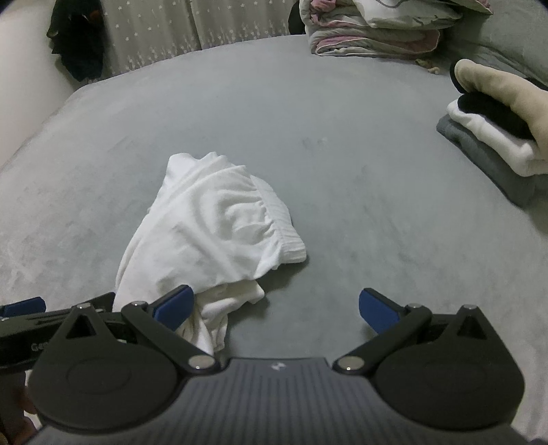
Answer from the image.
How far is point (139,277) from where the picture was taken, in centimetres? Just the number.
14.2
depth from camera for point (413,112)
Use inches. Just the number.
14.5
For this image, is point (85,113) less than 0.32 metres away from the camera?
no
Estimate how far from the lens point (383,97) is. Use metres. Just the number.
0.413
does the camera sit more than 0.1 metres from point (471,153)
yes
